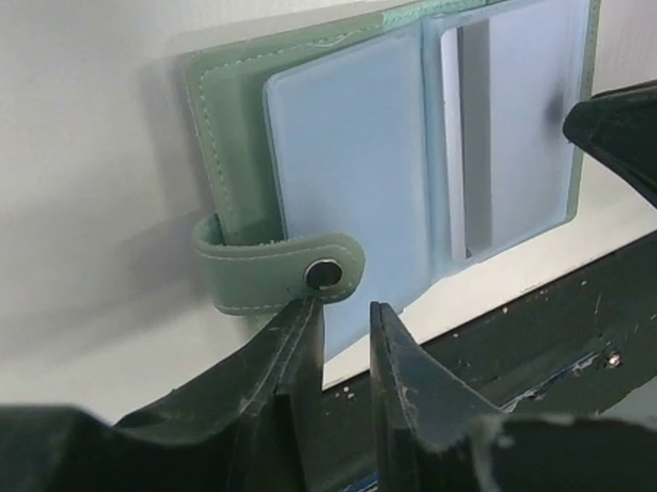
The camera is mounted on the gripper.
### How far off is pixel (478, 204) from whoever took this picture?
It's roughly 0.204 m from the lens.

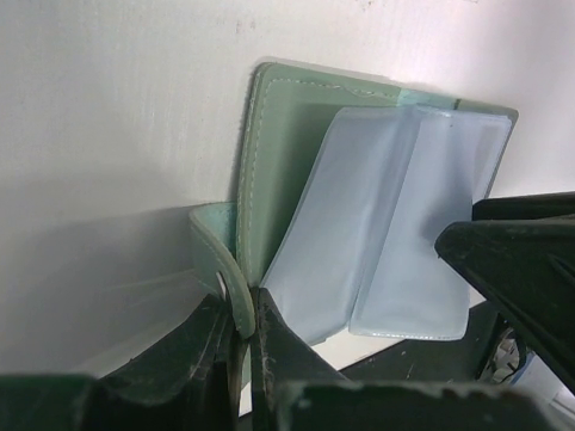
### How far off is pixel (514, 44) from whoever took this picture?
It's roughly 0.208 m from the lens.

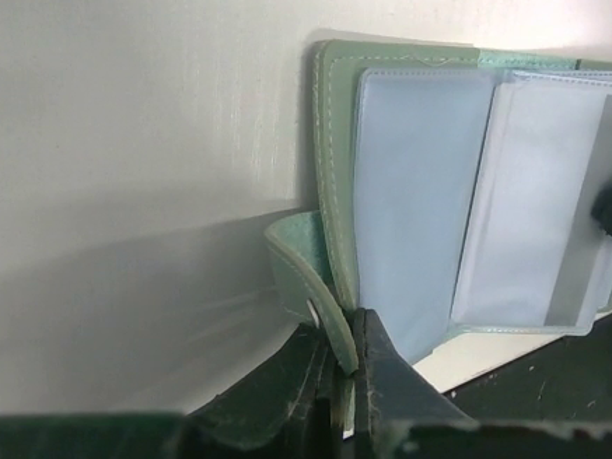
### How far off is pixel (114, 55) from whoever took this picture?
It's roughly 0.108 m from the lens.

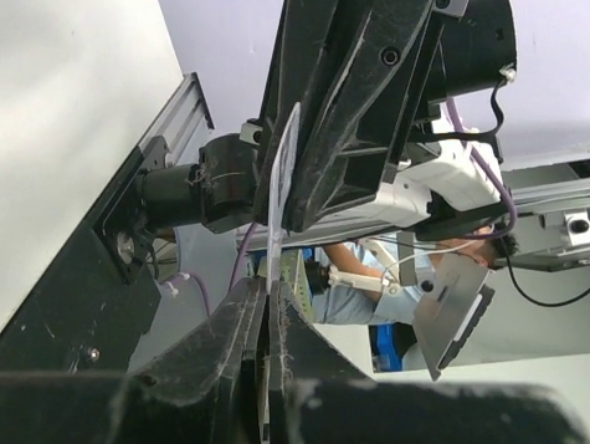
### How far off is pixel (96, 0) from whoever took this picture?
It's roughly 0.472 m from the lens.

